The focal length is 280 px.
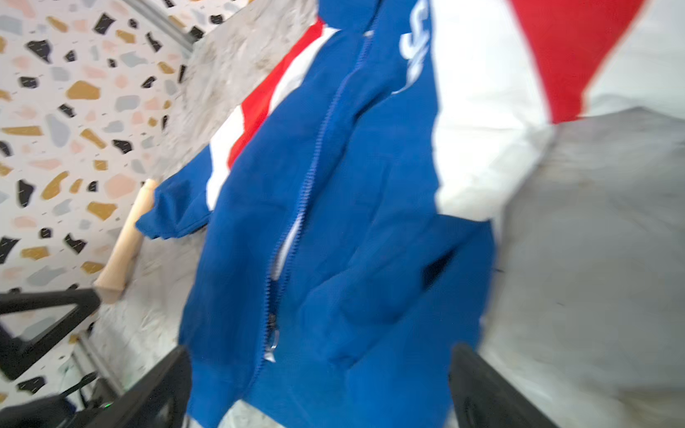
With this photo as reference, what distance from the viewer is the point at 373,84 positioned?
0.262 meters

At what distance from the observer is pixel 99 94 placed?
1.949ft

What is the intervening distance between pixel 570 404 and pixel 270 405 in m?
0.213

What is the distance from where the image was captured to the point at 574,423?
0.155 m

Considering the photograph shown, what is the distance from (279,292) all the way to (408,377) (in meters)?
0.139

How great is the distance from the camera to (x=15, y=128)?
0.493 metres

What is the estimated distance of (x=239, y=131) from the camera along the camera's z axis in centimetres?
41.1

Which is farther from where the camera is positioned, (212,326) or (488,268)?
(212,326)

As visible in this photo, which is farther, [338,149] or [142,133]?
[142,133]

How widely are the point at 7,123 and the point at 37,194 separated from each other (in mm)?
135

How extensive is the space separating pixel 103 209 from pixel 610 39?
0.843 meters

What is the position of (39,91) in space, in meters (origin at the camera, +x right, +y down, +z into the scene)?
(-0.626, -0.237, 0.515)

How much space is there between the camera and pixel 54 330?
19.6 centimetres

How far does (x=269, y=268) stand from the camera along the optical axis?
259 millimetres

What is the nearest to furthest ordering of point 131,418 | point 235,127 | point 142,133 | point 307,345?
1. point 131,418
2. point 307,345
3. point 235,127
4. point 142,133

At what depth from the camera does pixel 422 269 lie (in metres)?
0.173

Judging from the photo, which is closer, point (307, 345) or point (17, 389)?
point (307, 345)

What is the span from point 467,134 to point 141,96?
797mm

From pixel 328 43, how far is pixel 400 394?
1.084ft

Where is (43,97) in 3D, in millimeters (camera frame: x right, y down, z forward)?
(-623, -228, 521)

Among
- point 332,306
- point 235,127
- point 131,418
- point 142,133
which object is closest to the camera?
point 131,418

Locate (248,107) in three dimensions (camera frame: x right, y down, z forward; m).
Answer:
(-0.148, -0.156, 0.415)

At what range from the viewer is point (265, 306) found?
0.838ft
